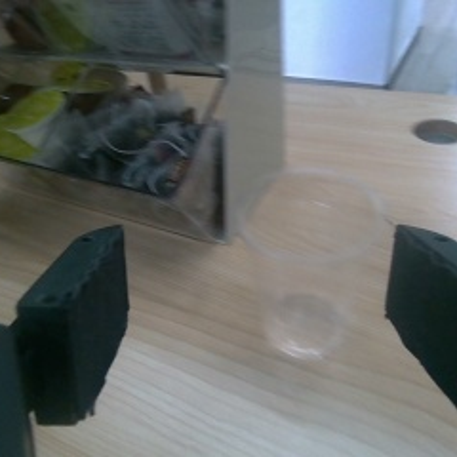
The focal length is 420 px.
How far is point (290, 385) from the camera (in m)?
0.23
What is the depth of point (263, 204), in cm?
22.6
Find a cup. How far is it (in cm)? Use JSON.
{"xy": [311, 214], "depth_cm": 26.0}
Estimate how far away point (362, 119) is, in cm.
44.6
